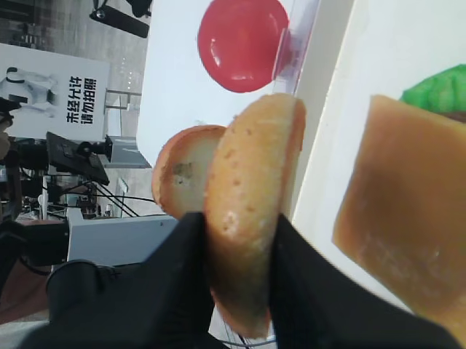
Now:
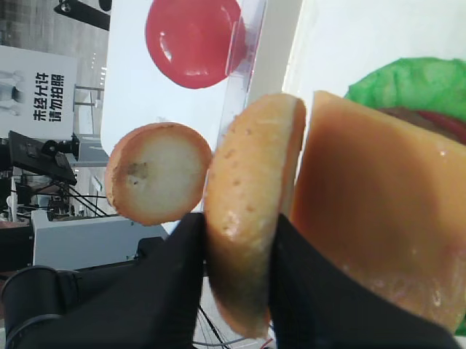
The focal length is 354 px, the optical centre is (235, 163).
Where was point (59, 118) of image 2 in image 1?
[90, 121]
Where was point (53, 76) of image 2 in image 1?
[86, 80]
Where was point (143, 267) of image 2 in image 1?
on the gripper
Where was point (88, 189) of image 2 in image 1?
[115, 190]
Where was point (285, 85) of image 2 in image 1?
[332, 89]
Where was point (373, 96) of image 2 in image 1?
[428, 100]
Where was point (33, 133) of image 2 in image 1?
[67, 134]
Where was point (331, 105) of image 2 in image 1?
[390, 108]
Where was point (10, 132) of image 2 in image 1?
[48, 133]
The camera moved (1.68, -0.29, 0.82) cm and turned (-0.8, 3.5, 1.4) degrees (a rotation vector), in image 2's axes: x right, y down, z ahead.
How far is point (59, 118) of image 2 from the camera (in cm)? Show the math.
In image 1: (90, 121)
Lens distortion: small
Corrected for the turn = (90, 121) rotated by (0.8, -3.5, -1.4) degrees = (63, 119)
Shift in x = 63 - 59 = 4 px, too small to triangulate
Depth by eye ≈ 234.4 cm
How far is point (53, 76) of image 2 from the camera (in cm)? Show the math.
In image 1: (86, 80)
Lens distortion: small
Corrected for the turn = (86, 80) rotated by (0.8, -3.5, -1.4) degrees = (57, 76)
Shift in x = 57 - 53 = 4 px, too small to triangulate
Depth by eye ≈ 224.2 cm
